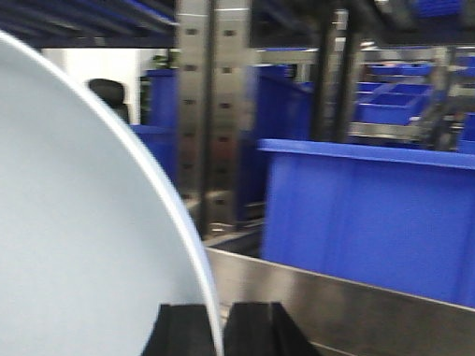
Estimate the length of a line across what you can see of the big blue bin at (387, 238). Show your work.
Real size ≈ 15.1 cm
Edge pixels: (383, 286), (395, 149)
Size in pixels = √((395 - 383)² + (286 - 149)²) = 138 px
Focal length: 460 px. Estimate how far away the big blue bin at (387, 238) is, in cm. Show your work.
Depth = focal length × real size / size in pixels = 460 × 15.1 / 138 = 50.3 cm
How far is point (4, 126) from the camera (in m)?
0.142
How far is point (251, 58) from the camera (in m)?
0.660
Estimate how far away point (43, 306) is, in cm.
14.7
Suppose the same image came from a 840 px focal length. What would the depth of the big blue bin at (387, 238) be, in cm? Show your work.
Depth = focal length × real size / size in pixels = 840 × 15.1 / 138 = 91.9 cm
